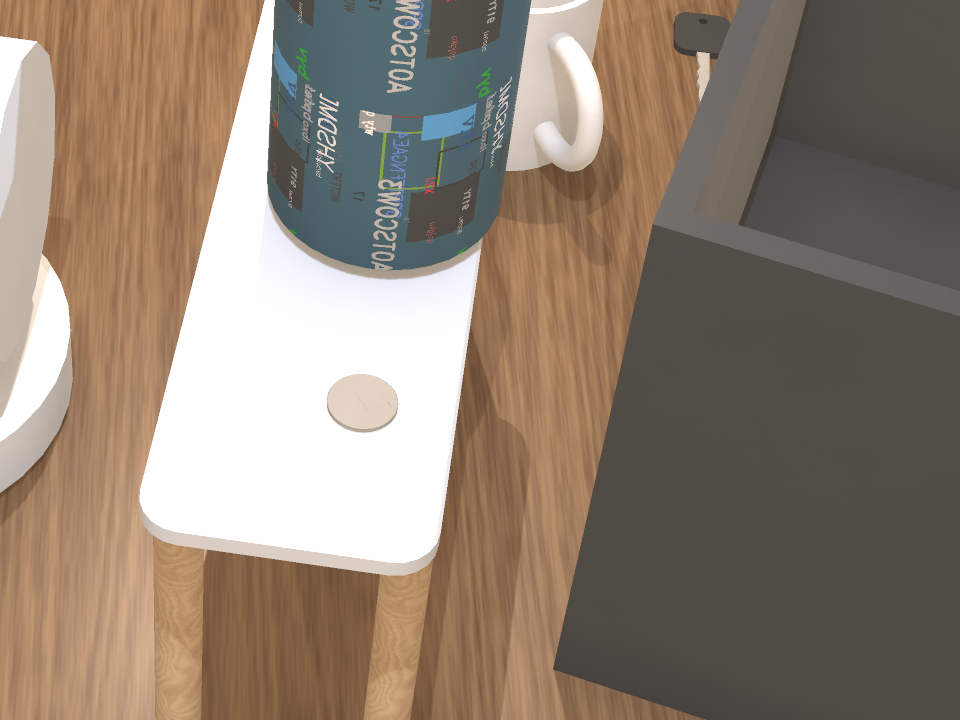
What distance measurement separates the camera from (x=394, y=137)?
2.129 feet

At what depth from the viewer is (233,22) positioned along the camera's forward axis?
994 millimetres

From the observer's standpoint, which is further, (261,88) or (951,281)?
(951,281)

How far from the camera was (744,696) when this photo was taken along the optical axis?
76.8cm

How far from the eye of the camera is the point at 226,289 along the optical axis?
68.7 cm

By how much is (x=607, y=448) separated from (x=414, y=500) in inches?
3.24

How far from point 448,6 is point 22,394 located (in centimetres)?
26.4

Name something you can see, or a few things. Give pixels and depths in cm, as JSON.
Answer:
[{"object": "key", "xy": [700, 41], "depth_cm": 101.1}]

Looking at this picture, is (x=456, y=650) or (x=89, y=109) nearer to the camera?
(x=456, y=650)

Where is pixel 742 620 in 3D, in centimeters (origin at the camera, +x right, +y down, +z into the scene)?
(8.4, 8.4, 73.9)

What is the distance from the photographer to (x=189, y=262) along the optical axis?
899 mm

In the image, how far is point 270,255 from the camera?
0.697 meters

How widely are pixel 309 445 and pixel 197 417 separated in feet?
0.108

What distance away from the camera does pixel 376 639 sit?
2.279 feet

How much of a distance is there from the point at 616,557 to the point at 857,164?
0.979 ft

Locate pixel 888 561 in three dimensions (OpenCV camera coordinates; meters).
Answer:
(0.124, 0.061, 0.696)

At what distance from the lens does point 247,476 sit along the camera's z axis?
0.642m

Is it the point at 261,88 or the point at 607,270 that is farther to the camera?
the point at 607,270
